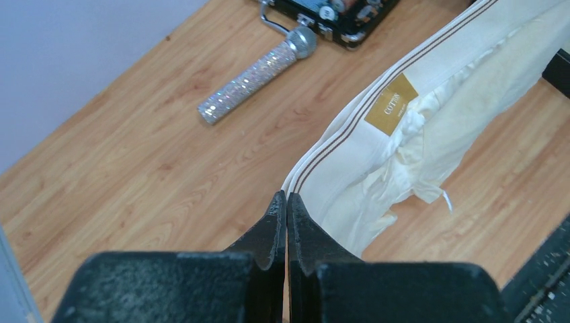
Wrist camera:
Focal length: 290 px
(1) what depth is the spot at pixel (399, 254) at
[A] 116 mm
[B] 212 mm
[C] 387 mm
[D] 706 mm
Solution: C
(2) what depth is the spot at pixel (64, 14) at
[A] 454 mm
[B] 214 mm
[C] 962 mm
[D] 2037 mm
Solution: A
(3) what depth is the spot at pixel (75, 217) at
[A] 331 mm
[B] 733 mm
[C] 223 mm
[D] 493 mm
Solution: D
